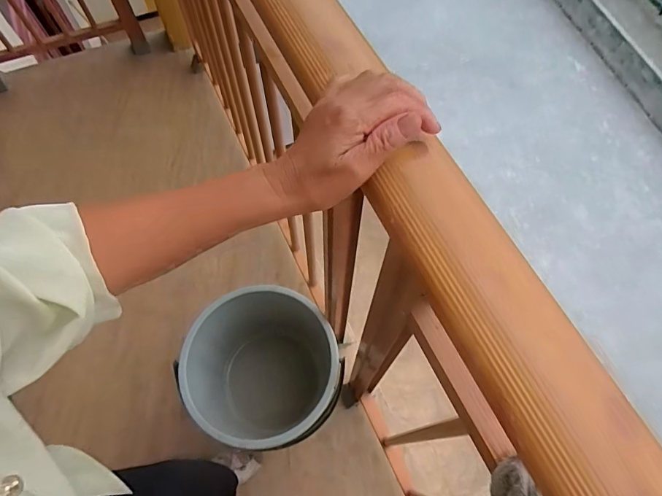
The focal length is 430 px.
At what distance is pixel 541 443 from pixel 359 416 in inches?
36.72

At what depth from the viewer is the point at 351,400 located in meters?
1.136

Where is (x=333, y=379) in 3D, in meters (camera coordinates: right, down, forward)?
(0.005, 0.281, 0.909)

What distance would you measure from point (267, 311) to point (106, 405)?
53.2cm

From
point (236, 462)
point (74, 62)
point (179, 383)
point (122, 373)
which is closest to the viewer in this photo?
point (179, 383)

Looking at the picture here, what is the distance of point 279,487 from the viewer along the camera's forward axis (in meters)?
1.096

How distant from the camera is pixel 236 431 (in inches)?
34.37

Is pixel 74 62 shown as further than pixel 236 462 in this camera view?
Yes

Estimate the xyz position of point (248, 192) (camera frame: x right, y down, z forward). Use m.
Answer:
(-0.059, -0.040, 0.305)

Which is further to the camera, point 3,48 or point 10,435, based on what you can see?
point 3,48

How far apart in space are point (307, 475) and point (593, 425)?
1008 mm

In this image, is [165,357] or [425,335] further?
[165,357]

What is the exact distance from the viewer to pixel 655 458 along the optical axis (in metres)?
0.225

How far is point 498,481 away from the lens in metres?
0.357

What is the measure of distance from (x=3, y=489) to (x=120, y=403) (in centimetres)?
104.6

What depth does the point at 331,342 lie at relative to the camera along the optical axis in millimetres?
939

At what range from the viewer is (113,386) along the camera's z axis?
1157mm

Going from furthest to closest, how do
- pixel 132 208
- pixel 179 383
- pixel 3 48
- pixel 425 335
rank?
pixel 3 48
pixel 179 383
pixel 425 335
pixel 132 208

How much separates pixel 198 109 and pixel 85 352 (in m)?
0.958

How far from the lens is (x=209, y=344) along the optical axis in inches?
36.40

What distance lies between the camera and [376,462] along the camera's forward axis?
1.088 m

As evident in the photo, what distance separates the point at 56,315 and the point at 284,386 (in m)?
0.932

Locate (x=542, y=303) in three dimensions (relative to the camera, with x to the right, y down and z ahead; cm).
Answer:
(13.3, 3.4, 26.7)
